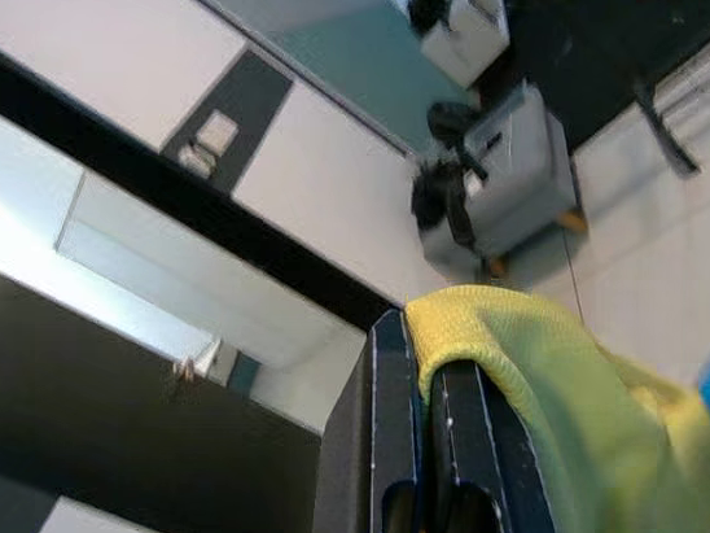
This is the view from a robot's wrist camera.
The estimated depth of the spot at 458,428 from the camera is 7 centimetres.
From where the picture was taken, the cloth at 537,375 is about 10 centimetres away.
The spot at 441,407 has a depth from the camera of 8 centimetres.
Comparing the spot at 687,438 and the spot at 399,337, the smaller distance from the camera belongs to the spot at 399,337.
